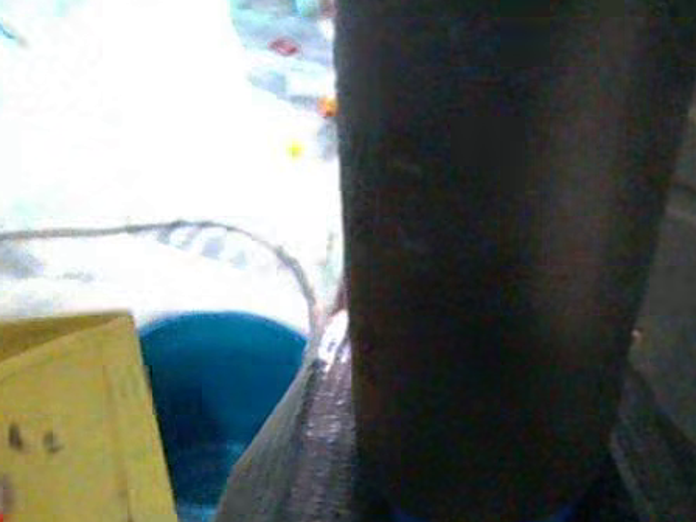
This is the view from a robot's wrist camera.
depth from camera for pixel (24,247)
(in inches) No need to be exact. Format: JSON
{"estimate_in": 44}

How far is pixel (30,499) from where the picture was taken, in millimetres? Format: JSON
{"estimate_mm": 519}

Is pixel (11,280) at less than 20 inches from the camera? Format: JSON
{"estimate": false}

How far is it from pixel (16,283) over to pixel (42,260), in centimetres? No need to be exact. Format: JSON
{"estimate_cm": 6}

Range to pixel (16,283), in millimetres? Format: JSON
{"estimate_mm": 1066}

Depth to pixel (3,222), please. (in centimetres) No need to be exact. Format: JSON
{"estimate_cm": 116}

